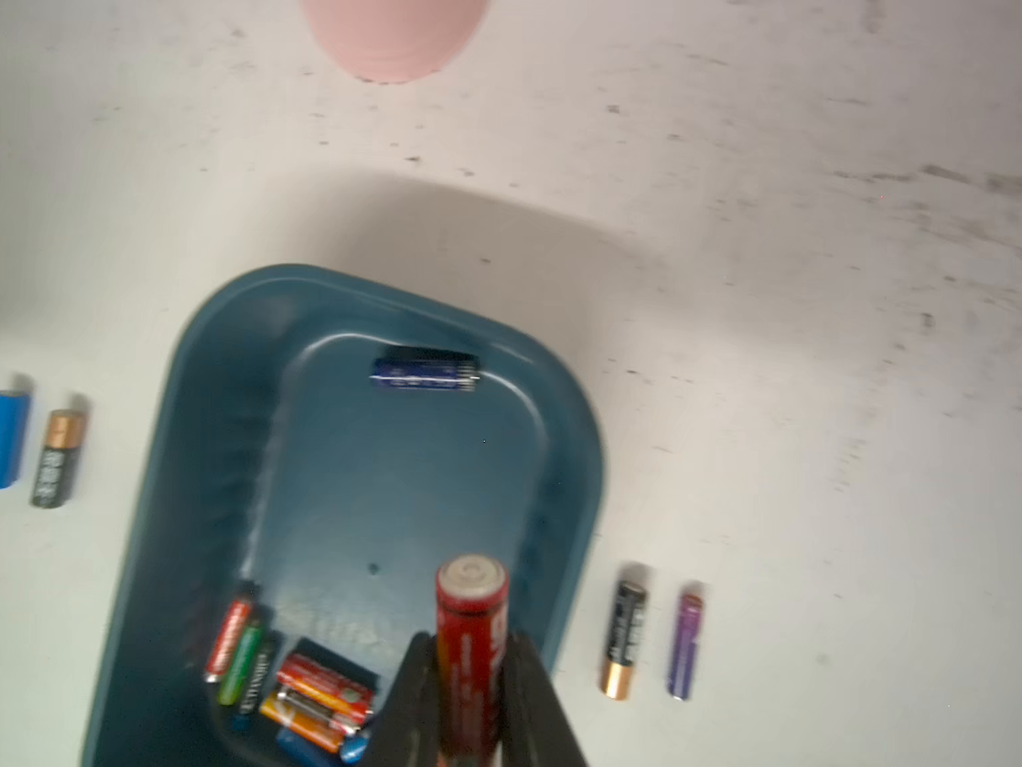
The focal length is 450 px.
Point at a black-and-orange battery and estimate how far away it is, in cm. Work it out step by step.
Pixel: (66, 423)
Edges: (48, 507), (69, 409)
Size in pixels = sqrt((69 - 48)^2 + (507 - 409)^2) = 100 px
Actual size: about 5.1 cm
Distance = focal length * actual size / size in pixels = 450 * 5.1 / 100 = 22.9 cm
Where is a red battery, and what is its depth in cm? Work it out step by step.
Pixel: (469, 577)
Edges: (439, 679), (499, 679)
Size in pixels = 499 - 439 = 60 px
Actual size: about 1.1 cm
Distance = focal length * actual size / size in pixels = 450 * 1.1 / 60 = 8.3 cm
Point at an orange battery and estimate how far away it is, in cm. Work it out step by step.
Pixel: (277, 711)
Edges: (264, 701), (340, 745)
Size in pixels = sqrt((340 - 264)^2 + (745 - 701)^2) = 88 px
Actual size: about 4.3 cm
Distance = focal length * actual size / size in pixels = 450 * 4.3 / 88 = 22.0 cm
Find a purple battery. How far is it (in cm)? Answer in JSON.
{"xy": [693, 605], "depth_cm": 20.7}
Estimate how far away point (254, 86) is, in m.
0.224
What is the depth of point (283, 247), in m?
0.225
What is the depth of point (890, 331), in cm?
20.2
